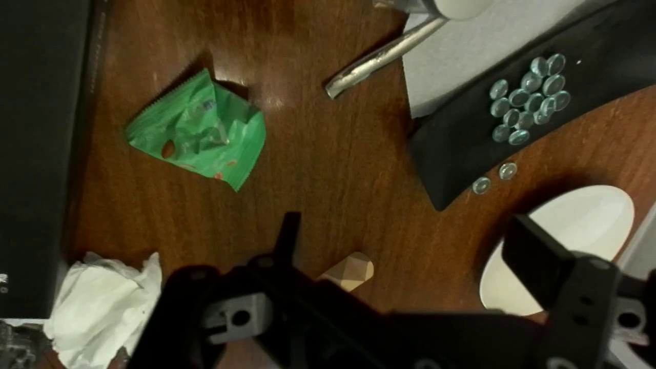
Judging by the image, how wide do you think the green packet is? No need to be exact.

About 81 mm across.

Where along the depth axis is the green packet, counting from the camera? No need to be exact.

Its depth is about 263 mm.

